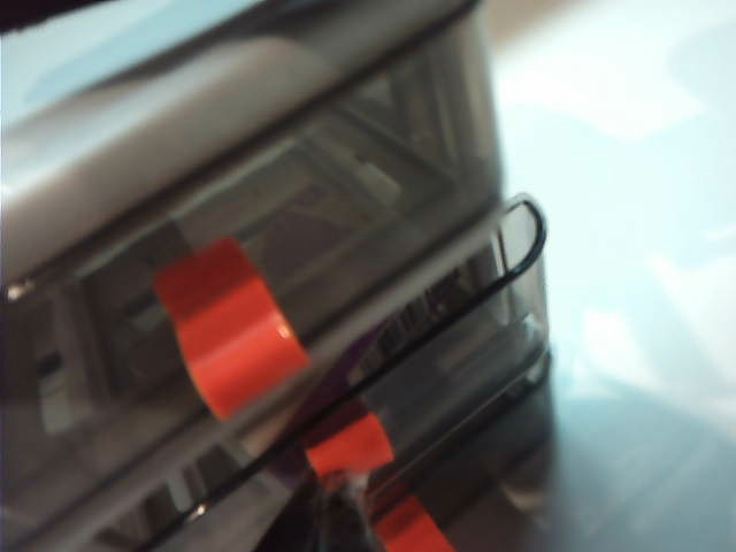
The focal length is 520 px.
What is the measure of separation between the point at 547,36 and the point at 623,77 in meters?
0.075

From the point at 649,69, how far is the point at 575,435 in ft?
0.730

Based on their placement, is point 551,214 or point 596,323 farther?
point 551,214

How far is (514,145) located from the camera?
0.286m

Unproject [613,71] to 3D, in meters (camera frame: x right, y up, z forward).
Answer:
(0.136, 0.118, 0.302)

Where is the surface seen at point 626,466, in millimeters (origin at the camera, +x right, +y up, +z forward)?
(79, -60, 167)

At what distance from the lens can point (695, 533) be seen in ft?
0.492

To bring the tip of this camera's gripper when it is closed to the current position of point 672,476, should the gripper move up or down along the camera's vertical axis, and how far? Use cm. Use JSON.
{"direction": "down", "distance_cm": 2.3}

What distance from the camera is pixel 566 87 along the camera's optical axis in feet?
1.001

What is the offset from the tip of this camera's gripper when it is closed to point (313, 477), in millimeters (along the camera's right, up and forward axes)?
(-2, 3, -3)

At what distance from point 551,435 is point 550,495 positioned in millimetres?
20

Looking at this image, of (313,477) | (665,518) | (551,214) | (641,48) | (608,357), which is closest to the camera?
(313,477)

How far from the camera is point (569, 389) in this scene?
18.9 cm

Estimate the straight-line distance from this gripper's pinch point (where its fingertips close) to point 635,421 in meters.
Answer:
0.125

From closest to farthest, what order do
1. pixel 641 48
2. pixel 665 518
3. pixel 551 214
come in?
pixel 665 518, pixel 551 214, pixel 641 48

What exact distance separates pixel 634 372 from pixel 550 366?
28mm

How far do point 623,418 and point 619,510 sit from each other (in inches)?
1.20

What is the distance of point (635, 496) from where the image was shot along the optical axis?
0.528ft

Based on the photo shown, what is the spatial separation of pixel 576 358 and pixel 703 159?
0.121 m

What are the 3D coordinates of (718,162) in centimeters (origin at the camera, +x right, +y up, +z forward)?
(15.3, 5.2, 23.6)

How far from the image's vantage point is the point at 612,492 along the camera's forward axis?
16.3 centimetres

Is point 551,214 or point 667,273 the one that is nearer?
point 667,273

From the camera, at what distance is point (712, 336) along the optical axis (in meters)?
0.186

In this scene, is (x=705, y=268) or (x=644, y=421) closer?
(x=644, y=421)

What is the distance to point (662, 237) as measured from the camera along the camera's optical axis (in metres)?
0.219

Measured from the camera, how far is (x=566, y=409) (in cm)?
18.4
